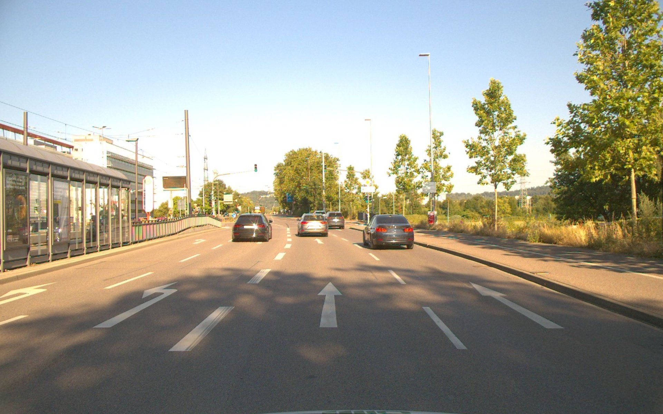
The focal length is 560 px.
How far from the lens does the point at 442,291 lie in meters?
11.0

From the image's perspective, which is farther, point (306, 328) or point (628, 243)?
point (628, 243)

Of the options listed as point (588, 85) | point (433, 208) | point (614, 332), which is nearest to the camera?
point (614, 332)

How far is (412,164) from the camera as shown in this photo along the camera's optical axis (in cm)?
5561

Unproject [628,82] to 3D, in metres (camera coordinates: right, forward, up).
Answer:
(9.36, 17.89, 3.71)

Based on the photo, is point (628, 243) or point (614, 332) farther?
point (628, 243)

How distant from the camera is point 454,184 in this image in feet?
148

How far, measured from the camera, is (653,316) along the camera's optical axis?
26.0 feet

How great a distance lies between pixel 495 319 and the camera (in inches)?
320

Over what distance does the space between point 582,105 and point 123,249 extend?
1715cm

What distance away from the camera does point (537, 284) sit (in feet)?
38.7

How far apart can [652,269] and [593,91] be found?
25.0 ft

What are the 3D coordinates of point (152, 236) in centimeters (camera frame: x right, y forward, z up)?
(-923, 2784, -158)

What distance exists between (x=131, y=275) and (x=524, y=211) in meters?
40.8

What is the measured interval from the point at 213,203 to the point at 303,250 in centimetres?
4034

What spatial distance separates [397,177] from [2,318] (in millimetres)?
49423

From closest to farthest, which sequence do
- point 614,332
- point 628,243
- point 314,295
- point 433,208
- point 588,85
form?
point 614,332
point 314,295
point 628,243
point 588,85
point 433,208

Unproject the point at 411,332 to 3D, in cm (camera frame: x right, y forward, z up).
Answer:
(96, 721, -159)

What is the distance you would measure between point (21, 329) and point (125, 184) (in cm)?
1688

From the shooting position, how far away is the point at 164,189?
39475 mm

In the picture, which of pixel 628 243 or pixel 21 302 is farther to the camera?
pixel 628 243

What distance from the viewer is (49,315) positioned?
8.47 metres

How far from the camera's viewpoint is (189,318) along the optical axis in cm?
818
